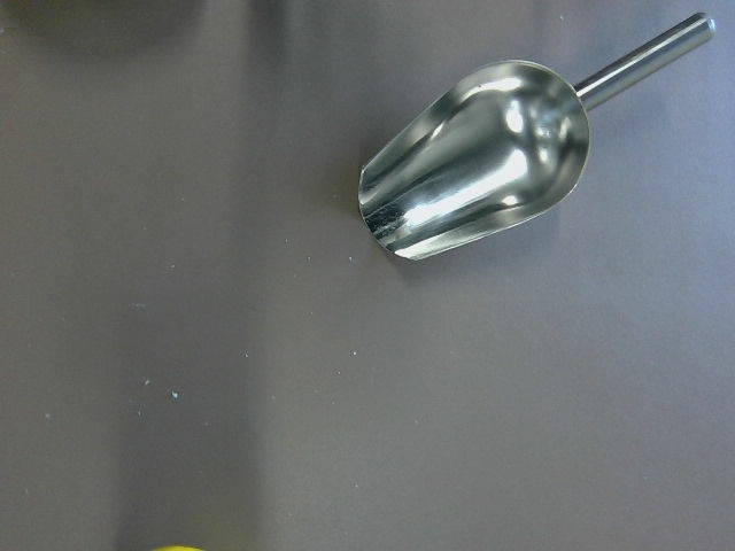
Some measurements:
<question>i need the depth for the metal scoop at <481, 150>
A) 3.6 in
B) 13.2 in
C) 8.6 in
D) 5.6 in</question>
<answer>B</answer>
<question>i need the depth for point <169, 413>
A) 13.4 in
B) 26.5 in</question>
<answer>A</answer>
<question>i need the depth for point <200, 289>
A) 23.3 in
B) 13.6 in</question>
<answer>B</answer>
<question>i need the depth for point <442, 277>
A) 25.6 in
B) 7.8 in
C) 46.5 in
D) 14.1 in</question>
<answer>D</answer>
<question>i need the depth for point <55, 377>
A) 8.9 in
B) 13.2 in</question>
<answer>B</answer>
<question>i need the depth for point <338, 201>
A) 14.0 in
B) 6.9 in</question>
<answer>A</answer>
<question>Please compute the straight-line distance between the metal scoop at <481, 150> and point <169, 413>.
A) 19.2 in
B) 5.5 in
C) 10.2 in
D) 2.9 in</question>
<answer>C</answer>
